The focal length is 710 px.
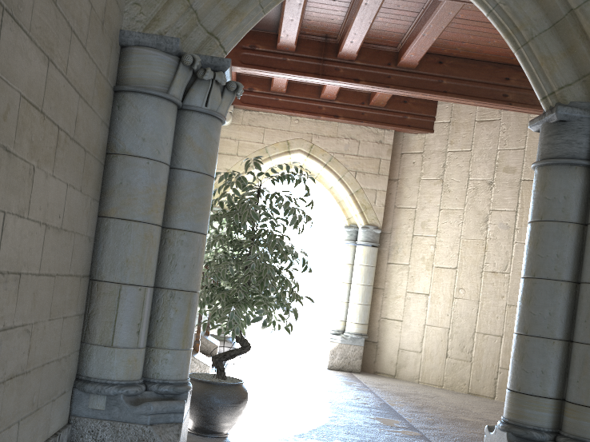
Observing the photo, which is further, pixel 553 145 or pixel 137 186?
pixel 553 145

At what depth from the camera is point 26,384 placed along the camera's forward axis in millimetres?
1915

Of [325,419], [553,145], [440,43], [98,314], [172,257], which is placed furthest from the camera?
[440,43]

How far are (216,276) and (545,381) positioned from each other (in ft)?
6.05

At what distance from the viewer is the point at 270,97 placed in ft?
27.7

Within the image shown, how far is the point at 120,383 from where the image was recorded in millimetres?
2504

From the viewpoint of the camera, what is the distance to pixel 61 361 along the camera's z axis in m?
2.28

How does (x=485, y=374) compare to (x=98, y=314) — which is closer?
(x=98, y=314)

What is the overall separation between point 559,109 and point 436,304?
5.49 metres

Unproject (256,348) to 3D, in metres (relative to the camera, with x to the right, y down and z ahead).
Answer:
(-0.54, 1.79, 9.78)

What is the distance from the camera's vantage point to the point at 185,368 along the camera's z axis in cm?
275

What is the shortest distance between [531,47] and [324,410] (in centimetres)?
329

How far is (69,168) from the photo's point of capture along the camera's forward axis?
2124mm

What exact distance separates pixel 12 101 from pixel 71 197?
64 cm

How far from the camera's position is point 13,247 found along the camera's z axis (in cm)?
168

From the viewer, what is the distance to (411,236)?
8503mm

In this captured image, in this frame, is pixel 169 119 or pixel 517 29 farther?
pixel 517 29

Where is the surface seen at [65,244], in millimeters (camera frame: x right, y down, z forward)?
(-710, 71, 2165)

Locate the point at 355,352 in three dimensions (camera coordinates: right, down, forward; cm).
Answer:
(72, 157, 835)

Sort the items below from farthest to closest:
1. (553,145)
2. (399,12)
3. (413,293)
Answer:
(413,293) > (399,12) > (553,145)

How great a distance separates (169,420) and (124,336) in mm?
363

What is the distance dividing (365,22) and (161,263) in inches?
155

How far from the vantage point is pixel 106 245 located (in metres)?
2.54
